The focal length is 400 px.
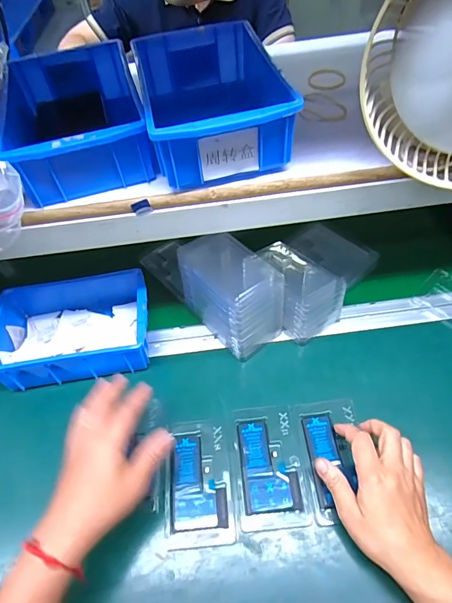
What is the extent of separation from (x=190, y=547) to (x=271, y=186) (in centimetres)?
37.3

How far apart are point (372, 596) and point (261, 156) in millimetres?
424

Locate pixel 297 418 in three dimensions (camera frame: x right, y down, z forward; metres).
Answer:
(0.084, 0.138, 0.467)

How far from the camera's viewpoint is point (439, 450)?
441mm

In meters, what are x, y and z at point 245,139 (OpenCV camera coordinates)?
(0.017, -0.143, 0.348)

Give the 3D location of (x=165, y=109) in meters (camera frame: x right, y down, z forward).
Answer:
(-0.074, -0.235, 0.482)

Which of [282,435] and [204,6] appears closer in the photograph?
[282,435]

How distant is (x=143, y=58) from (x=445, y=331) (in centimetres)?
50.2

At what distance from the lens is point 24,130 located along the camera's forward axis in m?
0.408

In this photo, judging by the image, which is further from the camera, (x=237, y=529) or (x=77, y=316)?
(x=77, y=316)

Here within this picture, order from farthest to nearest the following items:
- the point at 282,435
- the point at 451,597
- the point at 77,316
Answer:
the point at 77,316
the point at 282,435
the point at 451,597

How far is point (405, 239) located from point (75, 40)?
0.862 meters

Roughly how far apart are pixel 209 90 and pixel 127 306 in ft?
1.011

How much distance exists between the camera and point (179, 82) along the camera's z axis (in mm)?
465

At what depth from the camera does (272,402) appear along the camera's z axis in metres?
0.480

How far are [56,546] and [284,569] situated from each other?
0.709ft

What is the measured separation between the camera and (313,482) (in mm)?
429

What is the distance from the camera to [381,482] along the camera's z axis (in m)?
0.376

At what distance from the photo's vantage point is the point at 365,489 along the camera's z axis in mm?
377

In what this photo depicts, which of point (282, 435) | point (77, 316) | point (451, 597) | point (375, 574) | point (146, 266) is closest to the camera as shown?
point (451, 597)

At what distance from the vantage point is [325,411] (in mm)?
471

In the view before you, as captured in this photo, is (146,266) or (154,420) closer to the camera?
(154,420)

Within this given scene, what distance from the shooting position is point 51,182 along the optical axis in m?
0.362
